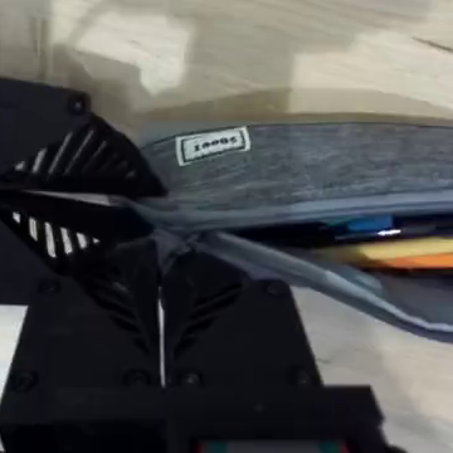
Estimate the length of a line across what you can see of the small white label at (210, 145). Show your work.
True size ≈ 3.6 cm
Edges: (176, 152), (248, 138)
Size in pixels = √((248 − 176)² + (152 − 138)²) = 73 px
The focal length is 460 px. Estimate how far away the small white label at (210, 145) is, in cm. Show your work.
Distance = focal length × true size / size in pixels = 460 × 3.6 / 73 = 22.7 cm
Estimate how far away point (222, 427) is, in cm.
10.4
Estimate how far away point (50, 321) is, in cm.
15.1
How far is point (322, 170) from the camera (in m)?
0.200
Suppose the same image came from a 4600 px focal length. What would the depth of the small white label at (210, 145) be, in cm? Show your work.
Distance = focal length × true size / size in pixels = 4600 × 3.6 / 73 = 226.8 cm
